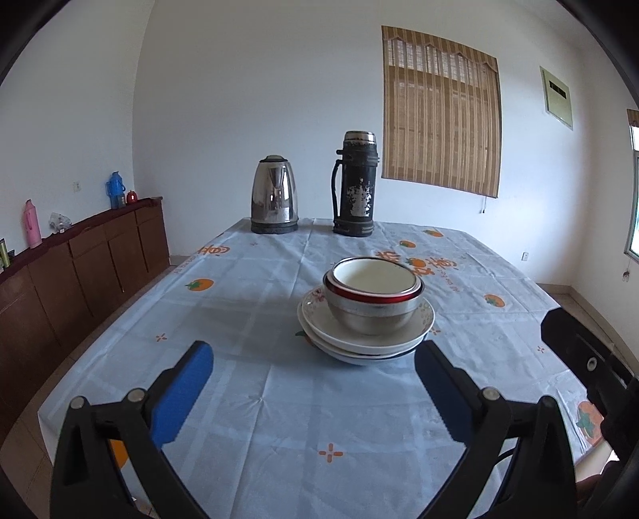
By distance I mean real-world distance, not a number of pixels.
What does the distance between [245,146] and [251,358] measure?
2.046 metres

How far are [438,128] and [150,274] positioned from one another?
304.7 centimetres

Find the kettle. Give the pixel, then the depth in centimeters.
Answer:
(274, 195), 73.0 centimeters

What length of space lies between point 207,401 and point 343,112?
207.3 centimetres

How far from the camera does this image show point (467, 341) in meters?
0.309

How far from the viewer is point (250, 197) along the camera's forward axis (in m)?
2.054

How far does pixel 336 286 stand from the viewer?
0.885 ft

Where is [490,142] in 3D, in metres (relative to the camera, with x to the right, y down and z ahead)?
(1.639, -1.203, 1.553)

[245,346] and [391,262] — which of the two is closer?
[245,346]

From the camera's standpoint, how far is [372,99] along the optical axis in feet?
5.188

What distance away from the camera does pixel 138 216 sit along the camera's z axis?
6.001 feet

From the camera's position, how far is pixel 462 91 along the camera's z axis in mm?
1408

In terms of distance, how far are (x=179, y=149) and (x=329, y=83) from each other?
151.8 cm

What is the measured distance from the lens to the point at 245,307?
38.9cm

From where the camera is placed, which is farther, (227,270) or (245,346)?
(227,270)

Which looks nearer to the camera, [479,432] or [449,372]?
[479,432]

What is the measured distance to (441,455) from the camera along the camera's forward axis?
0.160 metres

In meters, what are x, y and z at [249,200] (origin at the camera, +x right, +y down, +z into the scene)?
(-0.556, -0.651, 2.065)
